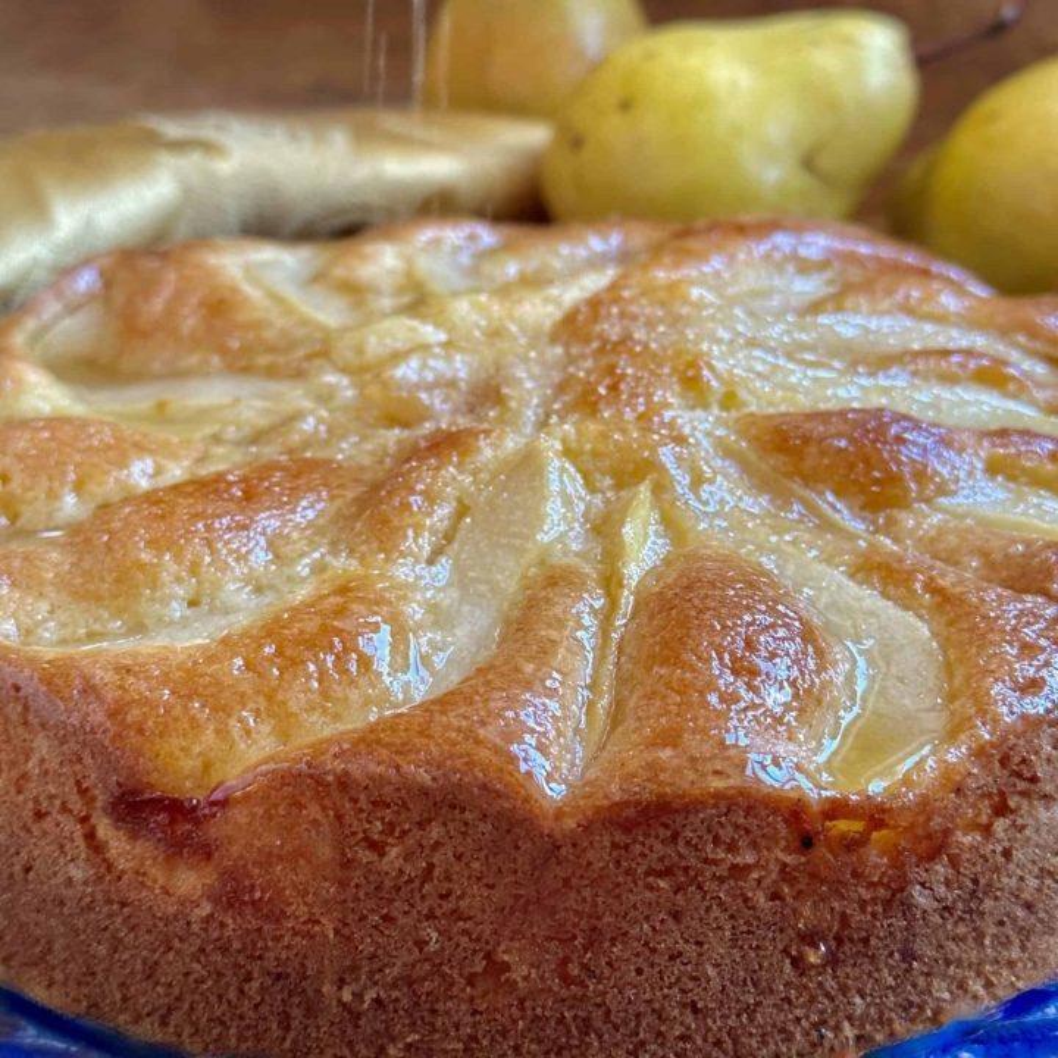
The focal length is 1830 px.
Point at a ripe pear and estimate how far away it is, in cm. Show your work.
Pixel: (735, 119)
Endpoints: (544, 160), (917, 81)
Size in pixels = √((917 − 544)² + (160 − 81)²) = 381 px
Real size ≈ 9.0 cm
Distance = focal length × real size ÷ size in pixels = 1830 × 9.0 ÷ 381 = 43.2 cm
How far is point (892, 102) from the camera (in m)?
0.438
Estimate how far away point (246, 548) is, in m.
0.301
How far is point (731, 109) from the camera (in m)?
0.423
